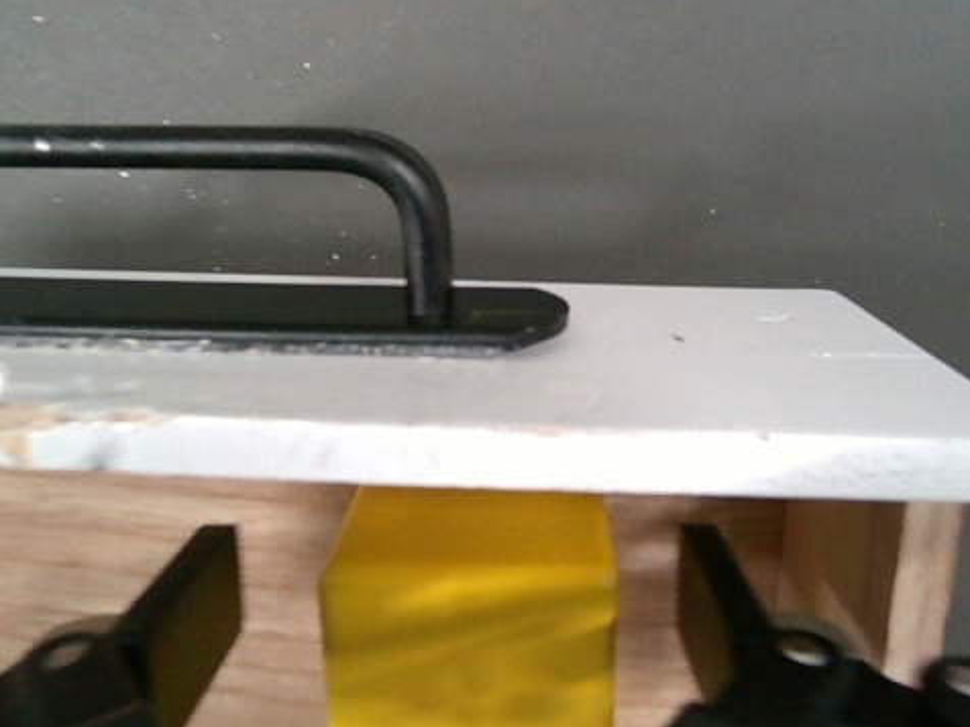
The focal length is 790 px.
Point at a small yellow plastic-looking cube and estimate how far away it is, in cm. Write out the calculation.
Location: (469, 601)
Edges: (322, 626), (614, 626)
Size in the image = 614 - 322 = 292 px
Actual size ≈ 4.8 cm
Distance = focal length * actual size / size in the image = 790 * 4.8 / 292 = 13.0 cm
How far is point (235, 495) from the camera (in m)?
0.180
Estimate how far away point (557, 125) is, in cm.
27.3
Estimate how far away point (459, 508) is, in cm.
14.5
